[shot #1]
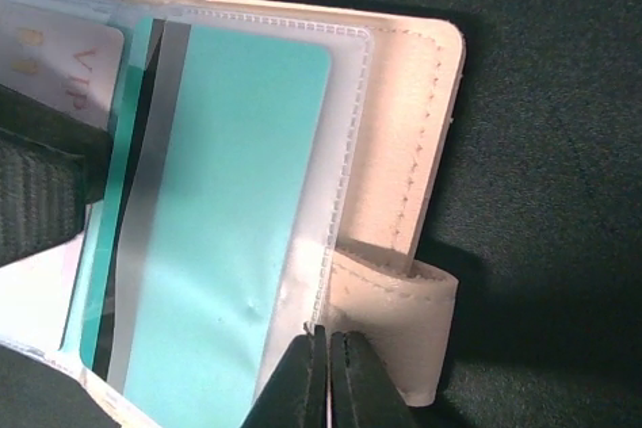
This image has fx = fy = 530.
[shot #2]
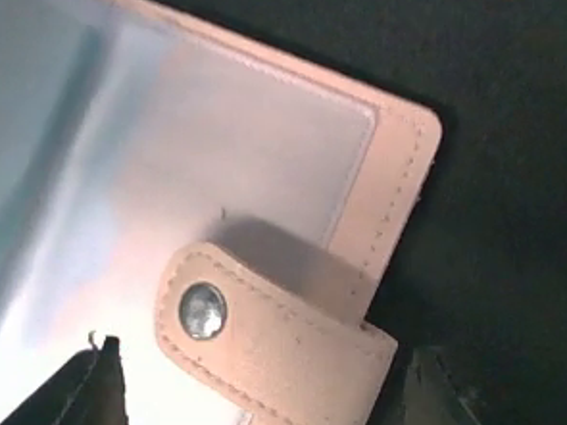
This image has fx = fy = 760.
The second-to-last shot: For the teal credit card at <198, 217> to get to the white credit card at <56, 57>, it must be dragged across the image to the left.
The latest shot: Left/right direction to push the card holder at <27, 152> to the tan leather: right.
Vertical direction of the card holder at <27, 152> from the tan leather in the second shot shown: up
